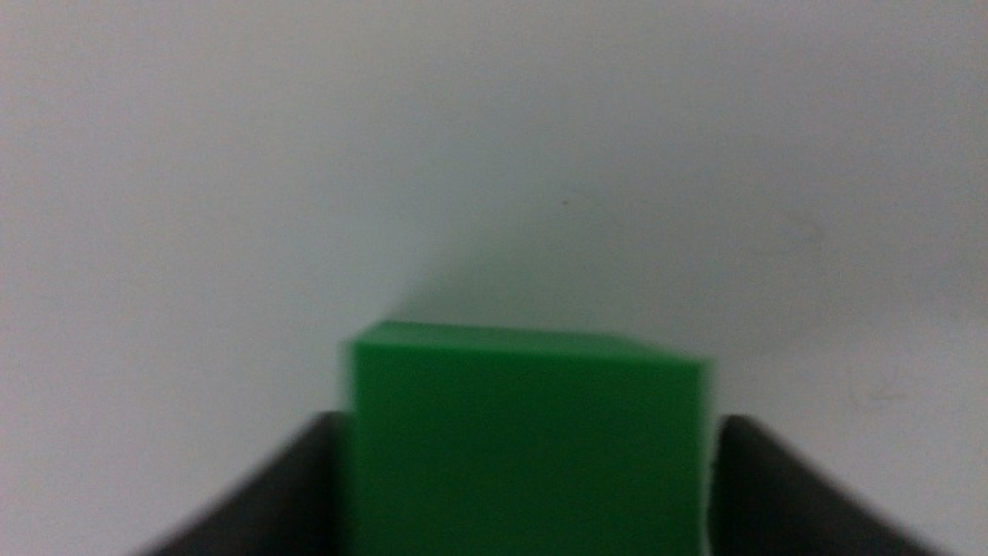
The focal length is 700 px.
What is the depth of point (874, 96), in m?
0.15
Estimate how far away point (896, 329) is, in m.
0.15
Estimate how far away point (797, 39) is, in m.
0.15
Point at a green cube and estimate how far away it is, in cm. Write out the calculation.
Position in the image: (527, 448)
Endpoints: (351, 439), (703, 439)
Span in pixels = 703 - 351 = 352 px
Actual span ≈ 5.4 cm
Depth = focal length * actual span / span in pixels = 700 * 5.4 / 352 = 10.7 cm
